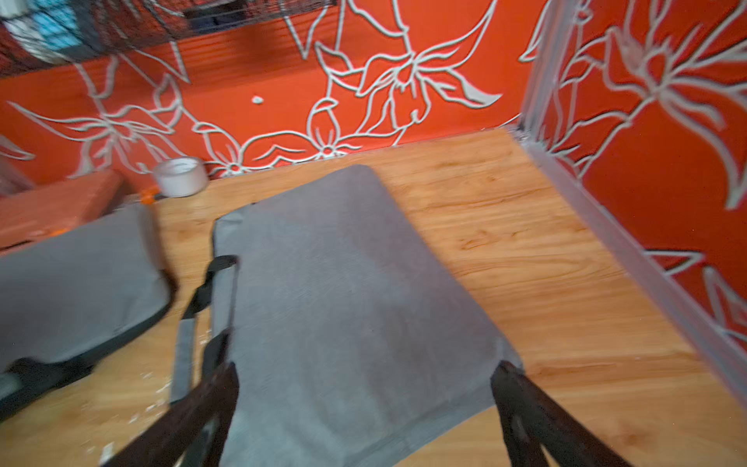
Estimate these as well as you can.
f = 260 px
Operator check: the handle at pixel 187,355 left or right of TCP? Left, that's it.
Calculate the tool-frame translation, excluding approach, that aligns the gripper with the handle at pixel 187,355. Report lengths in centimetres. Move the gripper 24.2cm to the left and 20.4cm down.
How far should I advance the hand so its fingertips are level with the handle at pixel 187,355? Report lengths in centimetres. I'd say 17.7cm.
